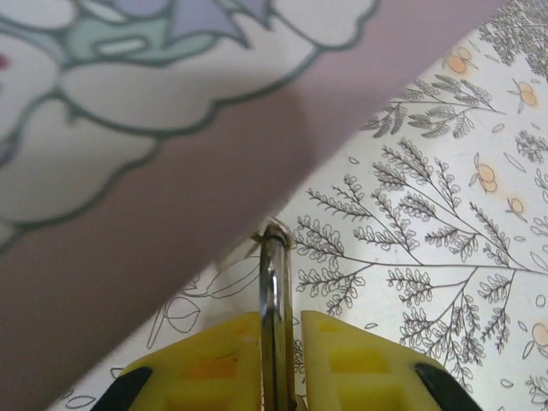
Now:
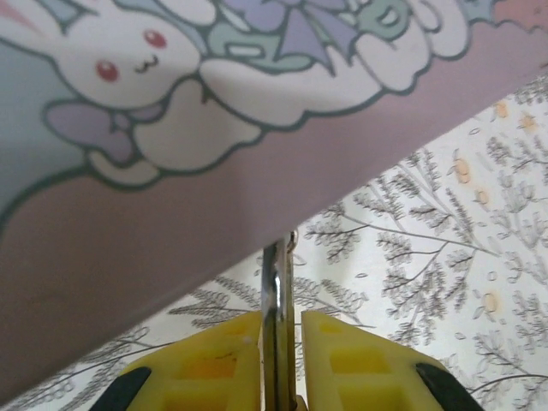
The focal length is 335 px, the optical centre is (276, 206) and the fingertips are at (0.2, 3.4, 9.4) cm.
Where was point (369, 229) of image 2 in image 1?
[376, 268]
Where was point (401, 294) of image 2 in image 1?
[423, 342]
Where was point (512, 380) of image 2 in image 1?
out of view
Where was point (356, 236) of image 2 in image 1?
[360, 279]
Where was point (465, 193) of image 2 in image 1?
[494, 203]
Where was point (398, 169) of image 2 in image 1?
[407, 190]
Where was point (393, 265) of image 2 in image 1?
[410, 306]
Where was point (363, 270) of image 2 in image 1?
[372, 318]
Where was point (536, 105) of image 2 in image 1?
out of view
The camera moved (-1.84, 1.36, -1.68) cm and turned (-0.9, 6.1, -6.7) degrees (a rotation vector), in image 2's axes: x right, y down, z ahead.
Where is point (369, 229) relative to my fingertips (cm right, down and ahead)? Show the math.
Same point in image 1: (376, 268)
Lens distortion: small
Without the rotation = (376, 268) rotated by (0.9, -6.1, 6.7) degrees = (331, 270)
Disparity in y = 270 - 229 = 41 px
Pixels from centre = 270 - 206 = 64 px
Depth = (focal length · move down - pixels from centre · move ahead) / disparity = (335 · 1.36 - 64 · (-1.68)) / 41 = (455.6 - (-107.52)) / 41 = 563.12 / 41 = 13.7 cm
Right of the camera = (x - centre x) · depth / focal length = (369 - 276) · 13.7 / 335 = 3.8 cm
Down from the camera = (y - centre y) · depth / focal length = (229 - 206) · 13.7 / 335 = 0.9 cm
From the fingertips = (right, down, depth) - fingertips = (3.8, 0.9, 13.7) - (0.2, 3.4, 9.4) = (3.6, -2.5, 4.3) cm
Between the fingers? no
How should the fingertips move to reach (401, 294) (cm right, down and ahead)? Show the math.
Same point in image 1: (423, 342)
Lens distortion: small
Without the rotation = (423, 342) rotated by (0.9, -6.1, 6.7) degrees = (366, 345)
Disparity in y = 345 - 294 = 51 px
Pixels from centre = 345 - 206 = 139 px
Depth = (focal length · move down - pixels from centre · move ahead) / disparity = (335 · 1.36 - 139 · (-1.68)) / 51 = (455.6 - (-233.52)) / 51 = 689.12 / 51 = 13.5 cm
Right of the camera = (x - centre x) · depth / focal length = (401 - 276) · 13.5 / 335 = 5.0 cm
Down from the camera = (y - centre y) · depth / focal length = (294 - 206) · 13.5 / 335 = 3.5 cm
From the fingertips = (right, down, depth) - fingertips = (5.0, 3.5, 13.5) - (0.2, 3.4, 9.4) = (4.8, 0.1, 4.1) cm
Between the fingers? no
